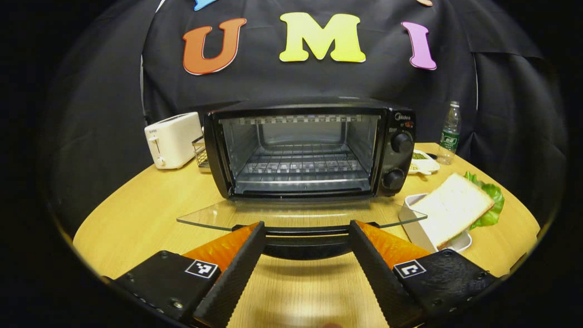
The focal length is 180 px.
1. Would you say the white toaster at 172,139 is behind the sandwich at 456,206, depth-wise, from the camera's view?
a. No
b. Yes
b.
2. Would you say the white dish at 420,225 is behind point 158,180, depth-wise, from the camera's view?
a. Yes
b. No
b.
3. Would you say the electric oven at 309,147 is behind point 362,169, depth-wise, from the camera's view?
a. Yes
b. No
a.
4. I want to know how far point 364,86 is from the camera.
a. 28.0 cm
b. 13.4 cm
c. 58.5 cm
c.
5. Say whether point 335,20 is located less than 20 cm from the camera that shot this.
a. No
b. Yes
a.
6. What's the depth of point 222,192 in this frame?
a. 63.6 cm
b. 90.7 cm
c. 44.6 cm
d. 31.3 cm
d.
